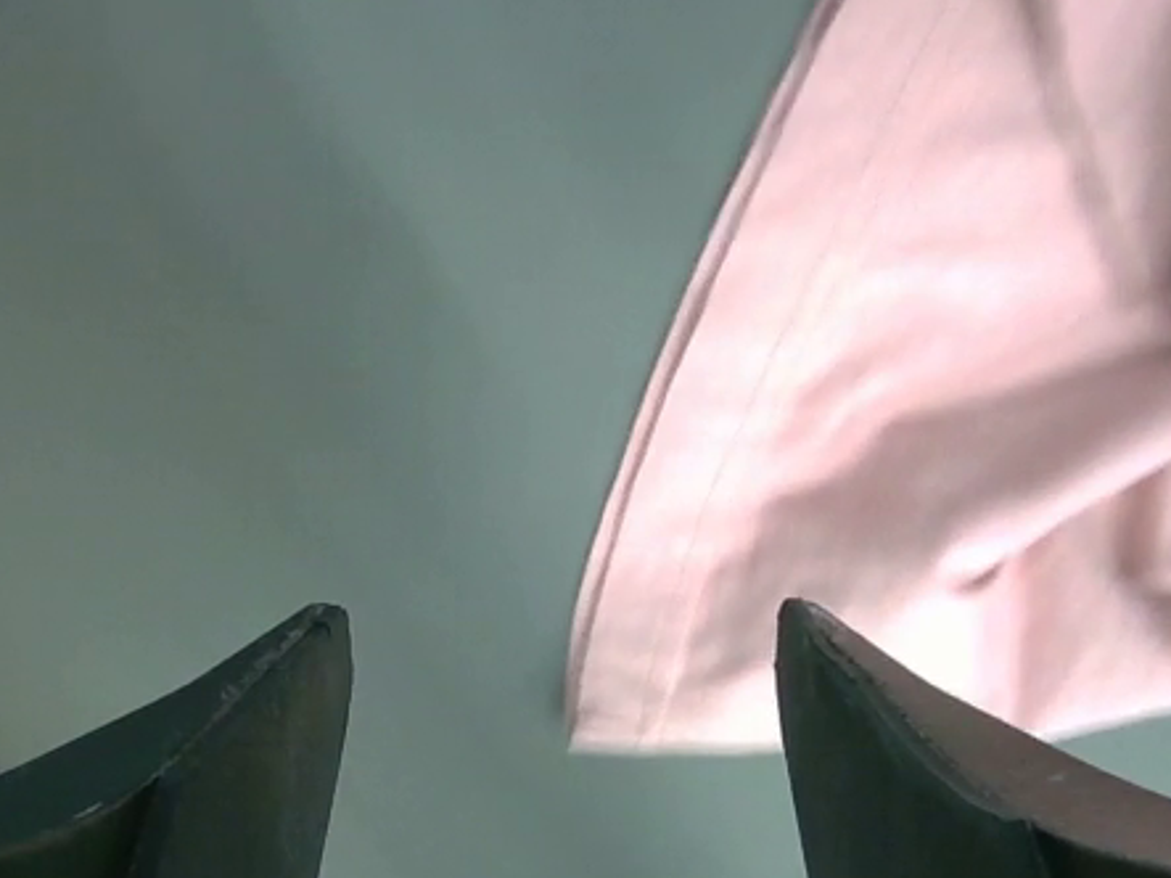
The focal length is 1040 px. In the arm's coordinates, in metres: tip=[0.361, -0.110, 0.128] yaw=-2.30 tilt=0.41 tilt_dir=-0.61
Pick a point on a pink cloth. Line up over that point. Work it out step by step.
Pink cloth: pixel (1019, 387)
Where the gripper would land: (588, 369)
Gap right in the picture ≈ 0.099 m
Gap up in the picture ≈ -0.001 m
Picture right, in the arm's axes = (cos(yaw), sin(yaw)) = (cos(-2.30), sin(-2.30)) = (-0.666, -0.746)
Picture up, in the arm's axes = (-sin(yaw), cos(yaw)) = (0.746, -0.666)
Move = gap right · picture right + gap up · picture up = 0.099 · (-0.666, -0.746) + (-0.001) · (0.746, -0.666) = (-0.067, -0.073) m
Goal = tip + move = (0.361, -0.110) + (-0.067, -0.073) = (0.294, -0.183) m
Distance to move = √((-0.067)² + (-0.073)²) = 0.099 m
Lined up before the move (within 0.02 m)? 0.099 ≥ 0.02, so no
